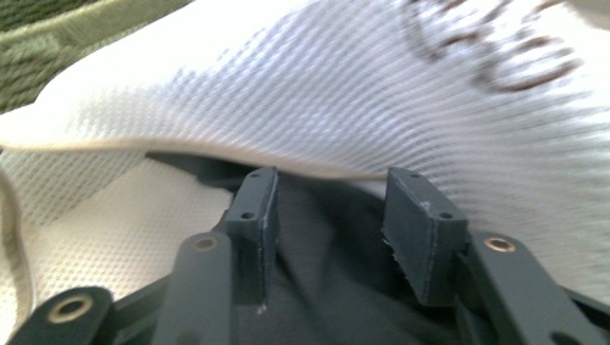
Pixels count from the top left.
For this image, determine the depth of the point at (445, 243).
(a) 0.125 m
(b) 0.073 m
b
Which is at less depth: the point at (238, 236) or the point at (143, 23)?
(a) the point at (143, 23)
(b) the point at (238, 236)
b
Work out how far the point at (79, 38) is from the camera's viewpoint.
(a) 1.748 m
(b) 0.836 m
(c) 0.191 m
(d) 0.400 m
c
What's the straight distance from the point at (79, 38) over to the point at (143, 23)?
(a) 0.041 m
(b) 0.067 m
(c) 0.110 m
a
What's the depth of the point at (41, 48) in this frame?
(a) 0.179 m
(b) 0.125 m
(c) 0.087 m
a
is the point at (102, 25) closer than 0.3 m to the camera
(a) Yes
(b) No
a
